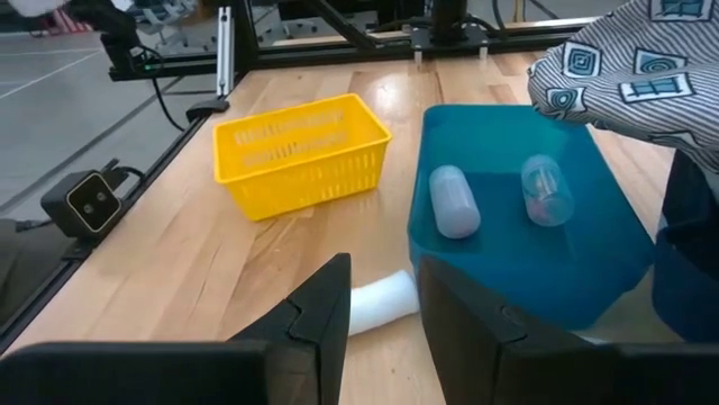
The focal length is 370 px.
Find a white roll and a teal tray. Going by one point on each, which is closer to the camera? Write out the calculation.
White roll: pixel (376, 304), depth ≈ 23.1 cm
Teal tray: pixel (528, 241), depth ≈ 28.5 cm
Compare the depths: 23.1 < 28.5
Closer: white roll
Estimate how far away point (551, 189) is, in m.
0.280
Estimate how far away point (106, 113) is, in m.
2.686
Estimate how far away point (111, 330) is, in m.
0.261
